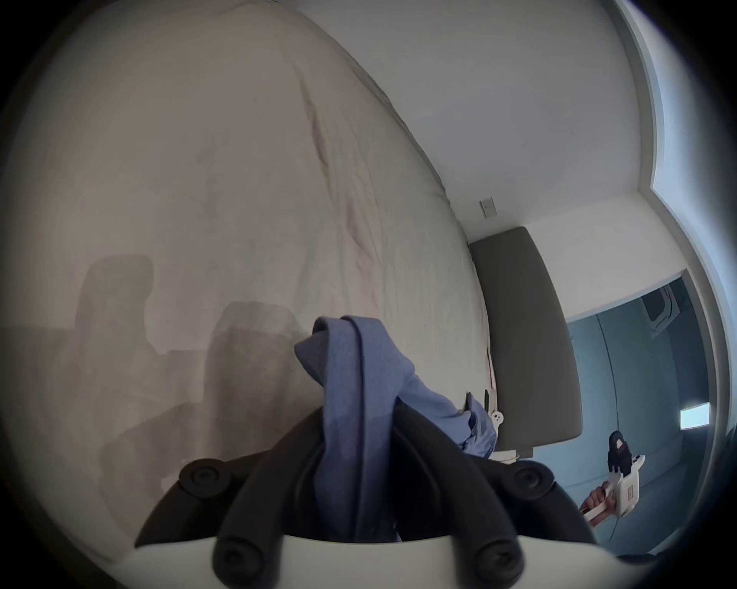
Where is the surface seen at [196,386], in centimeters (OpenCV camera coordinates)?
(-8.8, 4.7, 8.3)

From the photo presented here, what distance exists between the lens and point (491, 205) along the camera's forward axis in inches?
52.08

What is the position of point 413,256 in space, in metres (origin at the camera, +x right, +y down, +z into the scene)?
(0.080, -0.070, 0.385)

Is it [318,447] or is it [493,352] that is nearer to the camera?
[318,447]

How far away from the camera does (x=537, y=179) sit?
1057 mm

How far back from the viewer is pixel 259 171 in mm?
149

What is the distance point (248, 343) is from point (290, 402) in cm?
4.7

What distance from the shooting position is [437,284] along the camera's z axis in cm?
47.4

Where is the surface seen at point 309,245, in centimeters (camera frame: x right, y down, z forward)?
(-5.1, -4.3, 18.1)

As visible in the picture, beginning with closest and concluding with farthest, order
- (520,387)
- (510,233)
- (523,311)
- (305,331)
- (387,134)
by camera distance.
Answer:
(305,331) → (387,134) → (520,387) → (523,311) → (510,233)

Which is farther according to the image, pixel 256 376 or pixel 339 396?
pixel 256 376

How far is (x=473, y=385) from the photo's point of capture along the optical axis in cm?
57.8

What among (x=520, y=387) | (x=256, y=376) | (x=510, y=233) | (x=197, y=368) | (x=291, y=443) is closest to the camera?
(x=291, y=443)

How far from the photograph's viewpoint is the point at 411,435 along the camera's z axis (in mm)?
67

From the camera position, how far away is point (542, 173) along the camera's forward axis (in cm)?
100.4

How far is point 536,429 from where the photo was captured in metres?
0.76

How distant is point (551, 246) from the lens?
118.8 centimetres

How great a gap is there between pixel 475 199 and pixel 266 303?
5.178 feet

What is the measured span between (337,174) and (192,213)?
0.634 feet

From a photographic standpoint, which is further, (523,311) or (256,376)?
(523,311)

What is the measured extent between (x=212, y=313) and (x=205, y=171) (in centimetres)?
10.0

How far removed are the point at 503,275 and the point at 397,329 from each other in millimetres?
1370

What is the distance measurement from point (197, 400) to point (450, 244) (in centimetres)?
87.4
